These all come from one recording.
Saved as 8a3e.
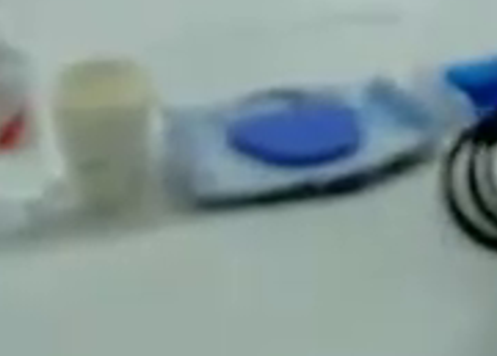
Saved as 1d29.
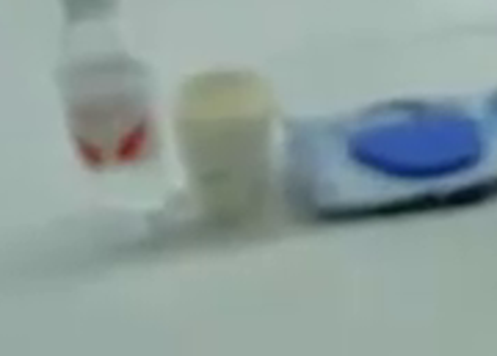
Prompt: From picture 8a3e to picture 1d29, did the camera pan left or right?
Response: Left

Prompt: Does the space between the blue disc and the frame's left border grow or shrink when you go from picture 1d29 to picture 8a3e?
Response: Shrink

